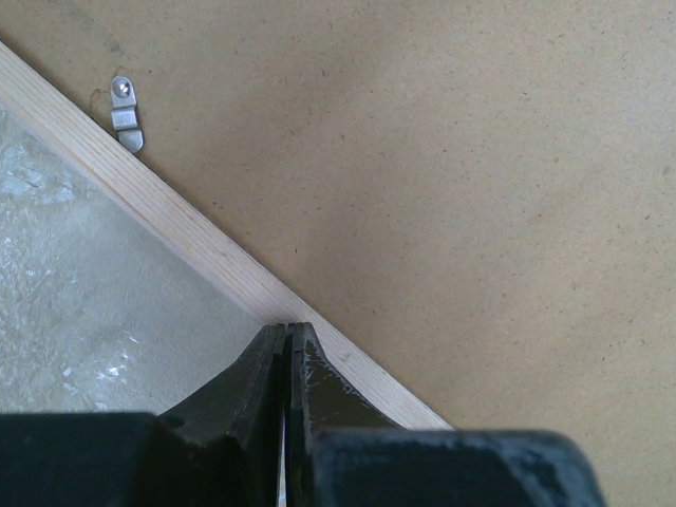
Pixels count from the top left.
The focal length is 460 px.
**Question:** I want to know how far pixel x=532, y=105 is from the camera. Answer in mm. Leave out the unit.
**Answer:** 167

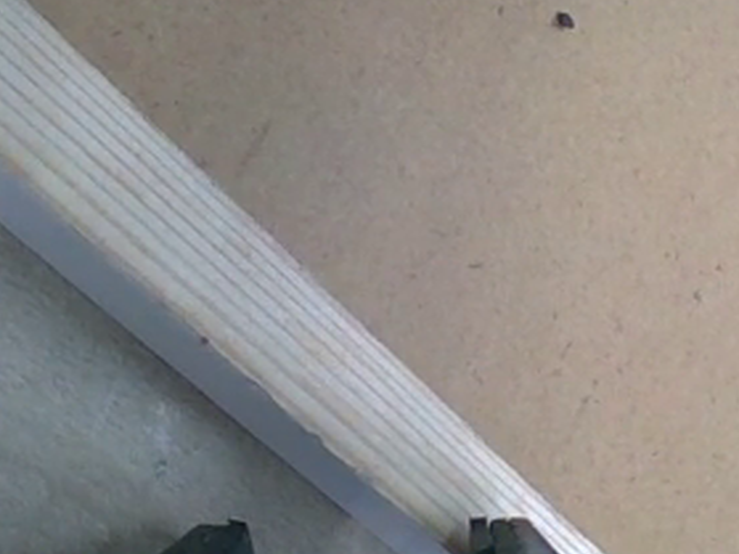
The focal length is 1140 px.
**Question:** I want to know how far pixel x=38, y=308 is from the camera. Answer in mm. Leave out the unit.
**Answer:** 137

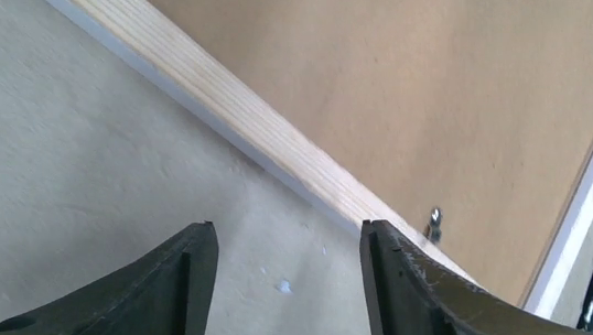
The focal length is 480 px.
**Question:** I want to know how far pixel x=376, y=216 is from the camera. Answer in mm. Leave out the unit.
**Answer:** 191

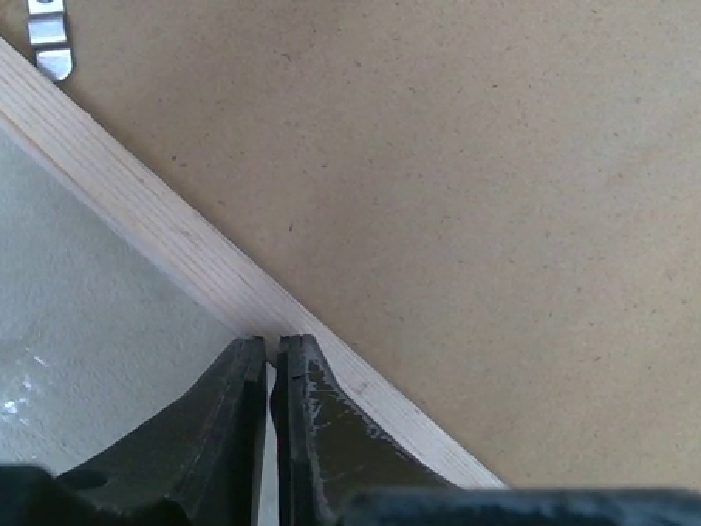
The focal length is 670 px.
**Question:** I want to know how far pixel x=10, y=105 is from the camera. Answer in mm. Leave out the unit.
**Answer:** 136

